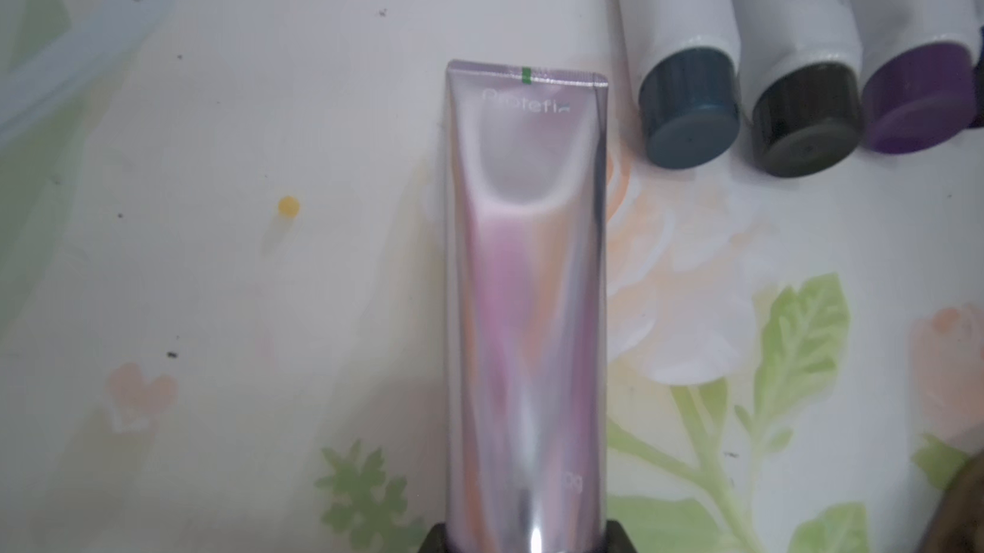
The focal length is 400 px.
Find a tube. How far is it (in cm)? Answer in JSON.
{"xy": [678, 21], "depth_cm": 11.3}
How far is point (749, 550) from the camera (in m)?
0.115
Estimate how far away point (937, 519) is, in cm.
12.4
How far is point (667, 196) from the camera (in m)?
0.129
